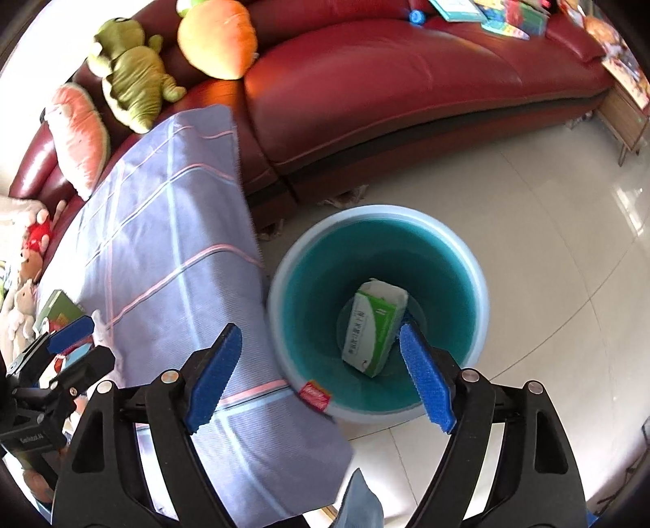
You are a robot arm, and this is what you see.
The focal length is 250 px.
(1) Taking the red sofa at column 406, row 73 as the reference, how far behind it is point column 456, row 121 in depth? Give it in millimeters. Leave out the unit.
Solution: 97
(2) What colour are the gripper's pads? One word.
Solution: blue
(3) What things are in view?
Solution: sofa, plush toys, cloth, round bin, small package
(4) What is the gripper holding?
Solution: nothing
